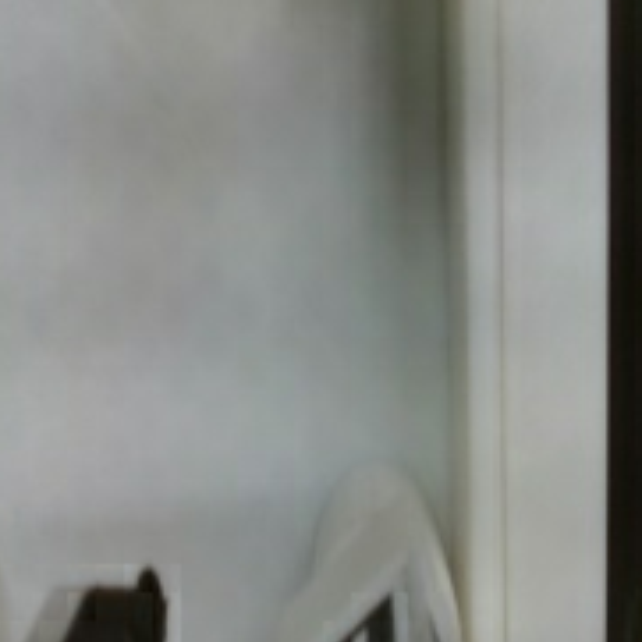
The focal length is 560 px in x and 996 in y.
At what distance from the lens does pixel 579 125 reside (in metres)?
0.105

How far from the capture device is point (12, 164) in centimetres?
14.2

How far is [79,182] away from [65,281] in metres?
0.014

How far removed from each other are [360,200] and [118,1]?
0.063 meters

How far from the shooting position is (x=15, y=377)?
0.146 meters

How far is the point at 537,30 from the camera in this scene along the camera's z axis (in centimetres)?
10.5

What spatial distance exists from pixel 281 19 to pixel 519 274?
0.065 m

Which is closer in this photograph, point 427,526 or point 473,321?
point 473,321

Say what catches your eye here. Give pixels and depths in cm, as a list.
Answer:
- slab [203,260]: 14.0 cm

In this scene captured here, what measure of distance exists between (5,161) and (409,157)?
0.098 metres

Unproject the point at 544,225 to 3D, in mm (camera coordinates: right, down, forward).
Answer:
(44, -11, 108)

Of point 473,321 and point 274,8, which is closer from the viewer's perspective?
point 473,321

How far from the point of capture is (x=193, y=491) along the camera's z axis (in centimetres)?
14.5

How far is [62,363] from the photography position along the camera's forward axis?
0.145m

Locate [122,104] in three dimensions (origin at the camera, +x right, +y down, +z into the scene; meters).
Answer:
(-0.048, -0.029, 0.139)

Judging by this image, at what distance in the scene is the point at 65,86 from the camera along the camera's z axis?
140mm

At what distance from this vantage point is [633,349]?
13.6 cm
